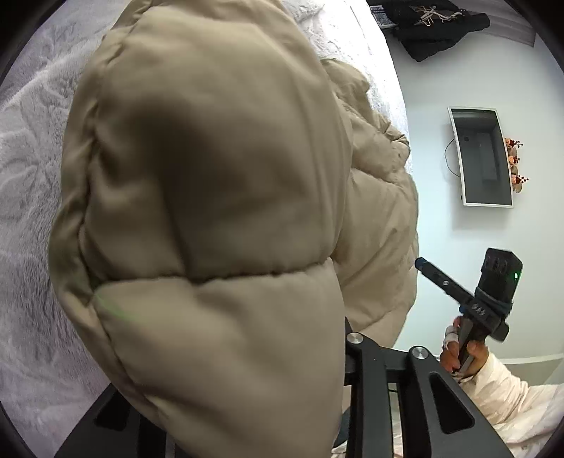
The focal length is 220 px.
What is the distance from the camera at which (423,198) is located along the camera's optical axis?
49.46 inches

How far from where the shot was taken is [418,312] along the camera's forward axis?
4.138 ft

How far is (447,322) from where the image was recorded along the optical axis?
44.61 inches

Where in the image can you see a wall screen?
[483, 158]

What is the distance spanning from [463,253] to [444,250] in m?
0.154

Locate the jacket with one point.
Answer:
(211, 218)

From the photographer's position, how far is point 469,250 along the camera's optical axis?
3.595 feet

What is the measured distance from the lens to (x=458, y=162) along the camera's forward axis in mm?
1093

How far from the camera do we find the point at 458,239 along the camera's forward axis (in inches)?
45.08

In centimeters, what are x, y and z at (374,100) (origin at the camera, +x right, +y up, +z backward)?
(22.0, 34.0, -42.3)

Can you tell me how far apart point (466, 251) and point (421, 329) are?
641mm

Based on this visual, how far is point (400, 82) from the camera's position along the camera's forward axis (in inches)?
48.90

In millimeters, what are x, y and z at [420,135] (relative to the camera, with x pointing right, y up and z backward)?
(983, 746, -1219)

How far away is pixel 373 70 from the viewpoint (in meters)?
0.471

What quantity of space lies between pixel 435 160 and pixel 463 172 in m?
0.224
